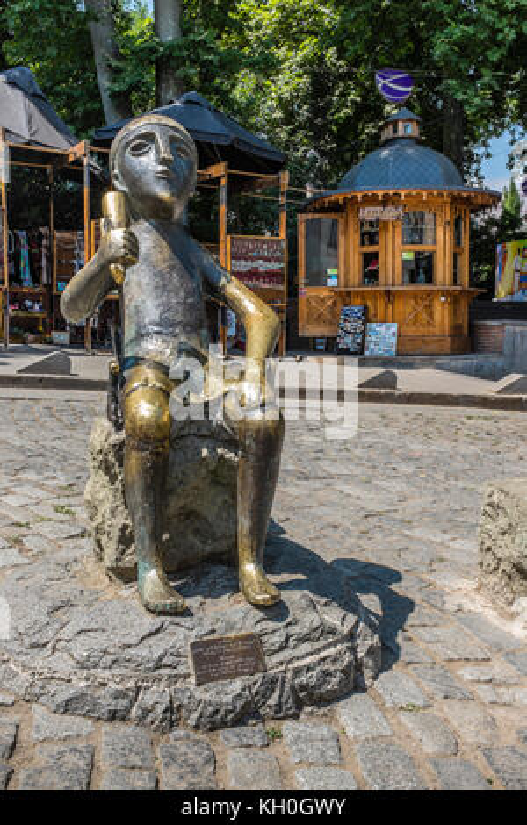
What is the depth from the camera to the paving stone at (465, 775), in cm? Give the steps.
Edge pixels: (436, 779), (487, 779)
Real size across the view ≈ 15.0 cm
Size in pixels = 487 - 436 = 51 px
Focal length ≈ 760 px
Distance = focal length × real size / size in pixels = 760 × 15.0 / 51 = 223.5 cm
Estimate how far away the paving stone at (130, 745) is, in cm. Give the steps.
Edge pixels: (100, 747), (152, 747)
Real size across the view ≈ 15.5 cm
Size in pixels = 152 - 100 = 52 px
Distance = focal length × real size / size in pixels = 760 × 15.5 / 52 = 226.5 cm
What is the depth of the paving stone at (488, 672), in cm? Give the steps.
Edge pixels: (457, 672), (519, 672)
Real size across the view ≈ 23.4 cm
Size in pixels = 519 - 457 = 62 px
Distance = focal length × real size / size in pixels = 760 × 23.4 / 62 = 286.8 cm
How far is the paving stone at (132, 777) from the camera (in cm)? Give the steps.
Edge pixels: (100, 778), (157, 779)
Real size across the view ≈ 15.9 cm
Size in pixels = √((157 - 100)² + (779 - 778)²) = 57 px
Distance = focal length × real size / size in pixels = 760 × 15.9 / 57 = 212.0 cm
